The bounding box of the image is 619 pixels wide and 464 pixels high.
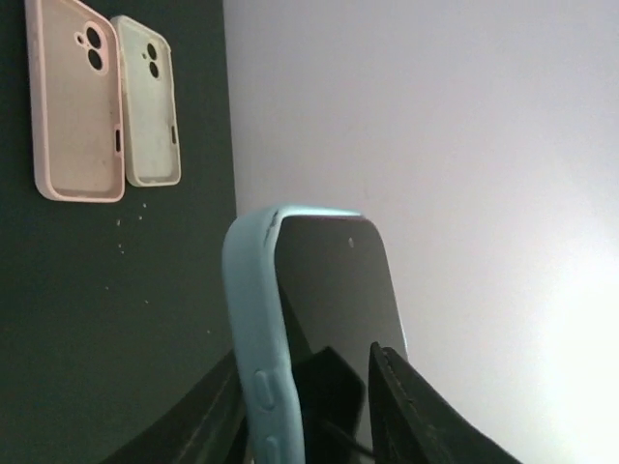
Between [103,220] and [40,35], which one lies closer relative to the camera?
[40,35]

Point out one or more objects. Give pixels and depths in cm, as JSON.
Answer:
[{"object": "phone", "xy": [334, 290], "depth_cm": 9.6}]

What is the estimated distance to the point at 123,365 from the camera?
0.342m

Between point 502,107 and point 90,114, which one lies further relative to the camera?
point 502,107

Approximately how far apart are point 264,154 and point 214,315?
0.918ft

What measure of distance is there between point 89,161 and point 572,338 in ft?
2.210

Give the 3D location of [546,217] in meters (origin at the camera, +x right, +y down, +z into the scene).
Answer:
(0.351, -0.026, 0.560)

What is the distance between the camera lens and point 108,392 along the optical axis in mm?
323

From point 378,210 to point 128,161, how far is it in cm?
38.6

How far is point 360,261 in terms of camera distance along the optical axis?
0.385ft

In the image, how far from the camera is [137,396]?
14.19 inches

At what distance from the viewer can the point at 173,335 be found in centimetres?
42.1

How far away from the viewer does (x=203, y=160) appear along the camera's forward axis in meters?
0.490

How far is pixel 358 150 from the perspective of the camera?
1.990ft

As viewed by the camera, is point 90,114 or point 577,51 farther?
point 577,51

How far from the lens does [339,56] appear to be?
0.593 m

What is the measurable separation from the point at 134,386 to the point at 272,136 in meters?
0.424

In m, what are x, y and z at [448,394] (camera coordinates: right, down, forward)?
(0.229, 0.268, 0.630)
